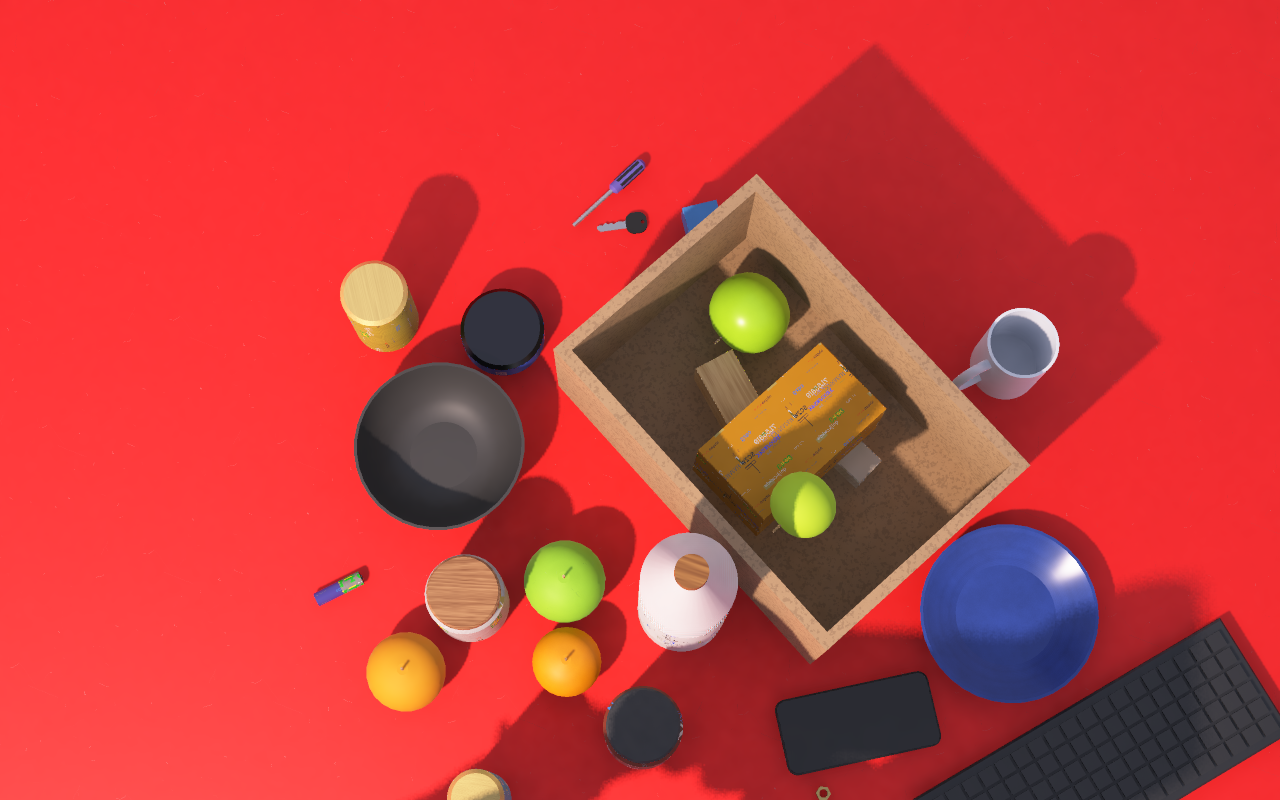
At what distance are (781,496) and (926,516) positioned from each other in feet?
0.761

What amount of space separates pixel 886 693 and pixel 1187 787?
307mm

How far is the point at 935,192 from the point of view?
2178mm

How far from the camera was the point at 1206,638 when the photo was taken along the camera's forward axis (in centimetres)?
207.1

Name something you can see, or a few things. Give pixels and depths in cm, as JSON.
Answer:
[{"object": "battery", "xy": [338, 588], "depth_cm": 207.6}, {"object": "can", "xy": [502, 332], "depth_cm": 210.8}]

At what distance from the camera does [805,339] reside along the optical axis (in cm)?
214.2

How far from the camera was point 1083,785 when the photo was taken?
2042mm

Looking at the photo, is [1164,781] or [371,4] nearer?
[1164,781]

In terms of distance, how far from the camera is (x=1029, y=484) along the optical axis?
83.38 inches

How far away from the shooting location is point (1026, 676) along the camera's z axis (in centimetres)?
206.9

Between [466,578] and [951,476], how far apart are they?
509 millimetres

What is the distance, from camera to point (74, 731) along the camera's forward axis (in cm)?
206.0

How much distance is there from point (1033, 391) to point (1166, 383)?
0.451 feet

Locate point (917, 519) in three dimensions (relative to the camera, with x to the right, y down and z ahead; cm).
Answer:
(28.1, 12.1, 210.7)

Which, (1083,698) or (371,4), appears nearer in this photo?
(1083,698)

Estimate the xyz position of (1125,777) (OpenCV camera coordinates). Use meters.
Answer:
(0.477, 0.371, 2.047)

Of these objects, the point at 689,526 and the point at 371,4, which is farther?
the point at 371,4

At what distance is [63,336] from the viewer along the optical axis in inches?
84.21
